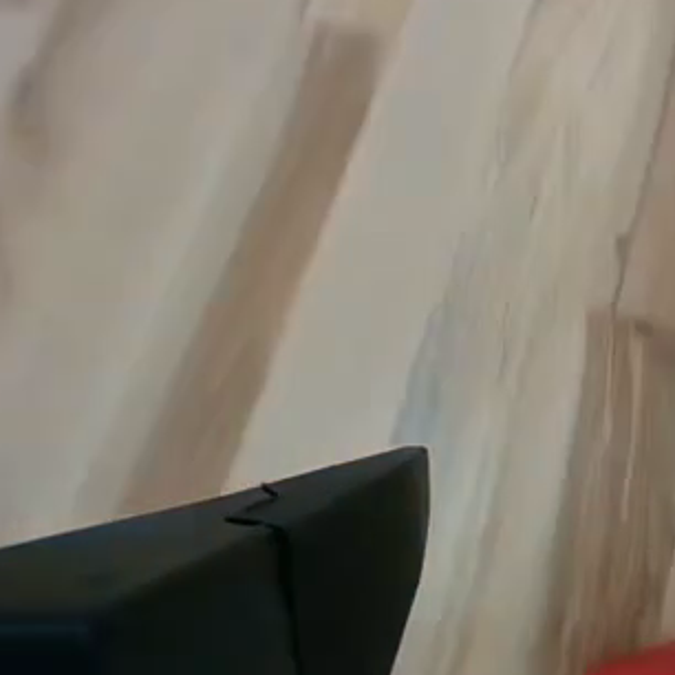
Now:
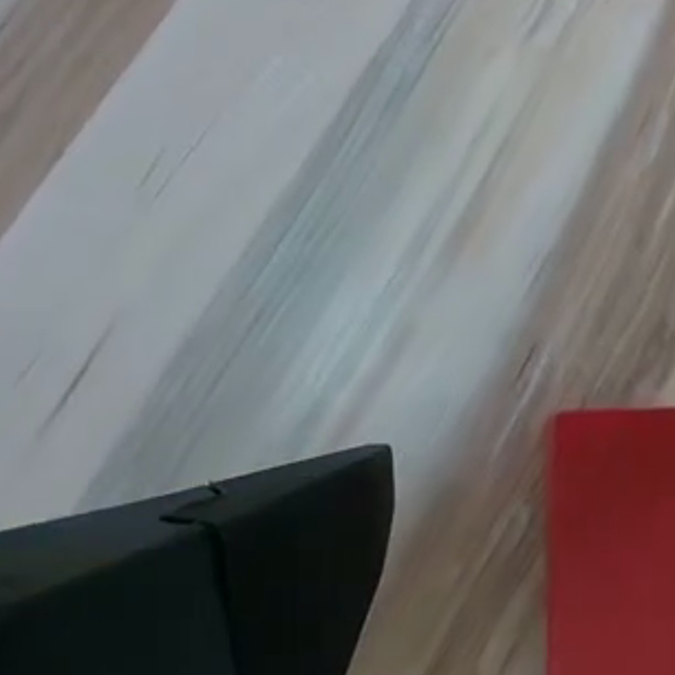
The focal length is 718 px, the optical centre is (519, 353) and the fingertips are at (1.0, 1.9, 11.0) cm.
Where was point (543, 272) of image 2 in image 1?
[553, 552]
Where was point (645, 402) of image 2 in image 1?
[648, 636]
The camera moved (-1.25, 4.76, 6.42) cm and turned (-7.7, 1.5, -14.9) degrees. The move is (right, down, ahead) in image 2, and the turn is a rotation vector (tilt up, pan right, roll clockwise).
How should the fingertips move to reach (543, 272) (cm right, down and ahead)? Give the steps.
Match in image 1: (553, 552)
Lens distortion: small
With the camera's turn undone = (553, 552) rotated by (7.7, -1.5, 14.9) degrees = (495, 452)
Parallax in y = 452 - 272 = 180 px
Pixels from centre = 452 - 353 = 99 px
Depth = (focal length * move down - pixels from centre * move ahead) / parallax = (718 * 4.76 - 99 * 6.42) / 180 = (3417.68 - 635.58) / 180 = 2782.1 / 180 = 15.5 cm
Right of the camera = (x - centre x) * depth / focal length = (543 - 519) * 15.5 / 718 = 0.5 cm
Down from the camera = (y - centre y) * depth / focal length = (272 - 353) * 15.5 / 718 = -1.7 cm
Offset = (right, down, depth) - fingertips = (0.5, -1.7, 15.5) - (1.0, 1.9, 11.0) = (-0.5, -3.6, 4.5) cm
Is that point where the fingertips would close? no
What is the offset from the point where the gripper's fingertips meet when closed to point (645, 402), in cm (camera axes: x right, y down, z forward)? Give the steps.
Match in image 1: (648, 636)
Lens distortion: small
With the camera's turn undone = (648, 636) rotated by (7.7, -1.5, 14.9) degrees = (562, 550)
Parallax in y = 550 - 402 = 148 px
Pixels from centre = 550 - 353 = 197 px
Depth = (focal length * move down - pixels from centre * move ahead) / parallax = (718 * 4.76 - 197 * 6.42) / 148 = (3417.68 - 1264.74) / 148 = 2152.94 / 148 = 14.5 cm
Right of the camera = (x - centre x) * depth / focal length = (645 - 519) * 14.5 / 718 = 2.5 cm
Down from the camera = (y - centre y) * depth / focal length = (402 - 353) * 14.5 / 718 = 1.0 cm
Offset = (right, down, depth) - fingertips = (2.5, 1.0, 14.5) - (1.0, 1.9, 11.0) = (1.5, -0.9, 3.5) cm
Is that point where the fingertips would close? no
